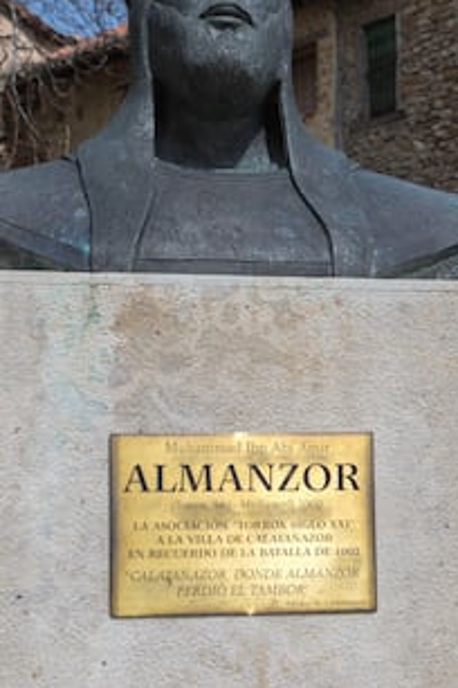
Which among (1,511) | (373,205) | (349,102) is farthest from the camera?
(349,102)

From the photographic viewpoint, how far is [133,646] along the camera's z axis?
2899 mm

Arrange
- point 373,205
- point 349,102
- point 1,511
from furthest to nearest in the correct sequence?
1. point 349,102
2. point 373,205
3. point 1,511

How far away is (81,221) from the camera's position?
10.5 ft

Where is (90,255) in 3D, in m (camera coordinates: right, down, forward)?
(-0.28, -0.18, 3.14)

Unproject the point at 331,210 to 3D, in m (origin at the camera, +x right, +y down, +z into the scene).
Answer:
(0.22, -0.29, 3.30)

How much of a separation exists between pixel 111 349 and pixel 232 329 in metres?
0.24

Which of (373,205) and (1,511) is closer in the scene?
(1,511)

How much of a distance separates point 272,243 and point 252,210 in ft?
0.38

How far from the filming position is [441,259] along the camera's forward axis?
3315 millimetres

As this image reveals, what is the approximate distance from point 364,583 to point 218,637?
0.30 metres

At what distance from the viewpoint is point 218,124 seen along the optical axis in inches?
136

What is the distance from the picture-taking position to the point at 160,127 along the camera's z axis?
3.51m

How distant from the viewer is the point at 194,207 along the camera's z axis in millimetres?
3296

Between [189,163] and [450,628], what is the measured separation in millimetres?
1179

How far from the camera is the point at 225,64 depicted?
3321 mm

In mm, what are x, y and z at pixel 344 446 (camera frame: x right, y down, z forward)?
(223, 196, 2990)

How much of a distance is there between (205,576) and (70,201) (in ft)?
2.83

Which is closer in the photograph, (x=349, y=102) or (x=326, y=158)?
(x=326, y=158)

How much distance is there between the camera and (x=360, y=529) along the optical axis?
2987 mm

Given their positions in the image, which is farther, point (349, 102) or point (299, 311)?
point (349, 102)

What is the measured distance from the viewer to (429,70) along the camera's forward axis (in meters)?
19.5

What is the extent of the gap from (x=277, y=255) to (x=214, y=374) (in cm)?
38
